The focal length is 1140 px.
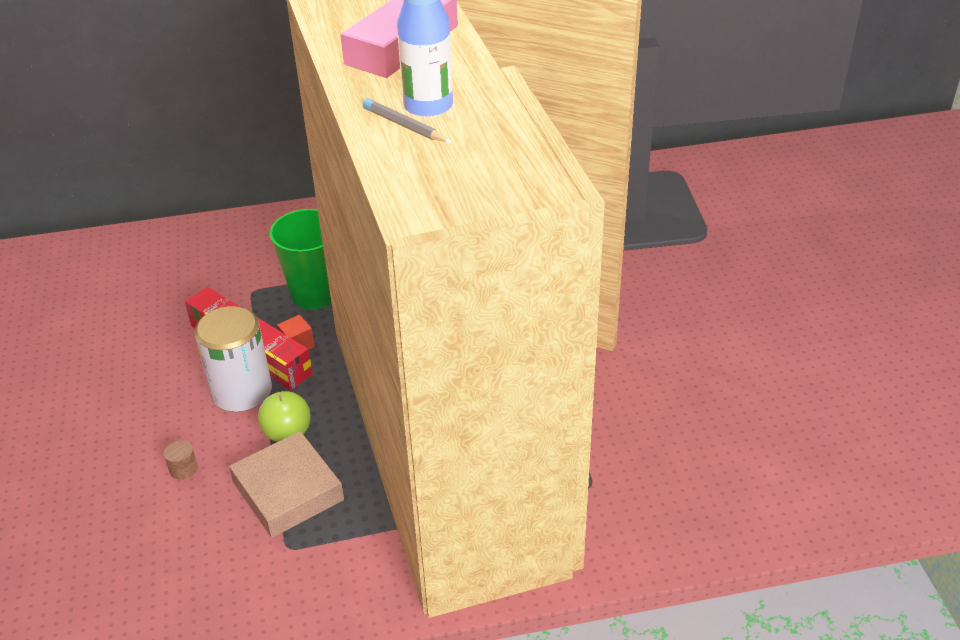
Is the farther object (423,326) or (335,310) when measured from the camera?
(335,310)

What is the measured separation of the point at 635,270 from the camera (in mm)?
1545

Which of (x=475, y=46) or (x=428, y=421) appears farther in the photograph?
(x=475, y=46)

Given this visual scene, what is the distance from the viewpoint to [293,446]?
1281 millimetres

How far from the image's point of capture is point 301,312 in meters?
1.497

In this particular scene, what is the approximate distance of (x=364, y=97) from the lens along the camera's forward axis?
990mm

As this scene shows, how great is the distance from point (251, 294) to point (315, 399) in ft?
0.740

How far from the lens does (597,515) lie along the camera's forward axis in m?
1.235

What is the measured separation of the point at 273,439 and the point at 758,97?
0.785 metres

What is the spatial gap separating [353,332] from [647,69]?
1.746 ft

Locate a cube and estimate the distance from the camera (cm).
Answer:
(298,331), 142.2 cm

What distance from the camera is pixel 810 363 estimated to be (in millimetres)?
1402

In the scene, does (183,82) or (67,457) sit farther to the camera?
(183,82)

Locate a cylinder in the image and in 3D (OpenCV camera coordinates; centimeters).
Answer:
[180,459], at (-33.4, 15.6, 127.1)

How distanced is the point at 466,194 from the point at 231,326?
0.527 m

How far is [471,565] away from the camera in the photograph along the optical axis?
1.109m

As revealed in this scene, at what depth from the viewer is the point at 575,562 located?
1.169 m

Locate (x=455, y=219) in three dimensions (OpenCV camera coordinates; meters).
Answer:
(-0.018, -0.075, 0.855)

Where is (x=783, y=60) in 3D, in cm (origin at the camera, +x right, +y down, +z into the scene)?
(40.0, -34.2, 150.1)
